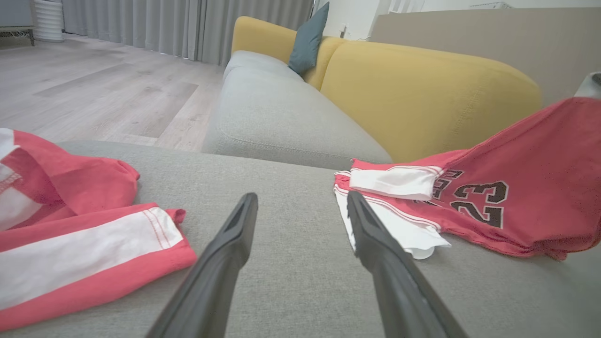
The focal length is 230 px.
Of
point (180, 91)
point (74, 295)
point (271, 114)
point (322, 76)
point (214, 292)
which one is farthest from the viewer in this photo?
point (180, 91)

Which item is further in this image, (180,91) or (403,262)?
(180,91)

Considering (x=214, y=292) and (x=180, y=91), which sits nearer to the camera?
(x=214, y=292)

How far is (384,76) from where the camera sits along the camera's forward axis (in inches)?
35.32

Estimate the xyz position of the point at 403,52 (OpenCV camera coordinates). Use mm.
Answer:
(393, -488, 865)

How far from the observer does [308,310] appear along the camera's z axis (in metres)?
0.187

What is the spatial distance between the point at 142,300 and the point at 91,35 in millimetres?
4063

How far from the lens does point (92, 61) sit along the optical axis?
6.189 ft

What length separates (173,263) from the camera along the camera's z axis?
170 millimetres

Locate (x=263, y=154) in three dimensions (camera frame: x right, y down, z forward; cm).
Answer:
(-9.1, -6.0, 55.7)

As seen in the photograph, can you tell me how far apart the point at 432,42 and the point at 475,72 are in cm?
67.6

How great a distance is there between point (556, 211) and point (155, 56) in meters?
3.573

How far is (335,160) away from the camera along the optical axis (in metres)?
0.618

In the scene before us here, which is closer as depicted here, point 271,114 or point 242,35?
point 271,114

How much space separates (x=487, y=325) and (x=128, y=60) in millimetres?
3059

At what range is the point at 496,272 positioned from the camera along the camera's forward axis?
0.284 metres

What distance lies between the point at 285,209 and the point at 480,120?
1.970 ft

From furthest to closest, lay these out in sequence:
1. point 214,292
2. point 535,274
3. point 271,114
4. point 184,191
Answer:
point 271,114, point 535,274, point 184,191, point 214,292

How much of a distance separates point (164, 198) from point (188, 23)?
11.575 ft

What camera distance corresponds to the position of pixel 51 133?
90.0cm

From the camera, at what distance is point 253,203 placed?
96 mm

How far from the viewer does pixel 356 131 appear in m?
0.796

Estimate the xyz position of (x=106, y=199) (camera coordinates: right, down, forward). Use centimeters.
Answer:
(-17.0, 1.7, 19.5)
